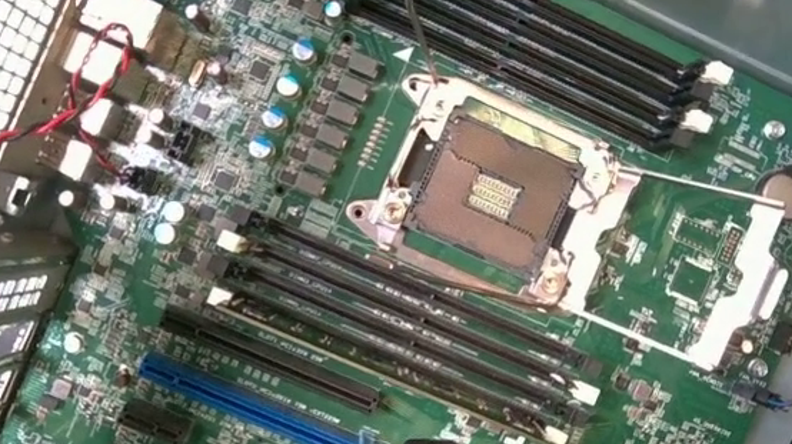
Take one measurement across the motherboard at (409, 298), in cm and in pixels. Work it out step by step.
Real size: about 30.0 cm
Edges: (66, 215), (765, 385)
Apparent size = sqrt((765 - 66)^2 + (385 - 215)^2) = 719 px
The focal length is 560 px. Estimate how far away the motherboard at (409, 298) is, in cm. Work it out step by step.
Distance = focal length * real size / apparent size = 560 * 30.0 / 719 = 23.4 cm
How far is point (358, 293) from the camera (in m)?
0.23
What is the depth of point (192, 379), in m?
0.22
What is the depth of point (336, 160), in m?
0.23
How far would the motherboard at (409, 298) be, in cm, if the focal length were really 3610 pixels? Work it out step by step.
Distance = focal length * real size / apparent size = 3610 * 30.0 / 719 = 150.6 cm
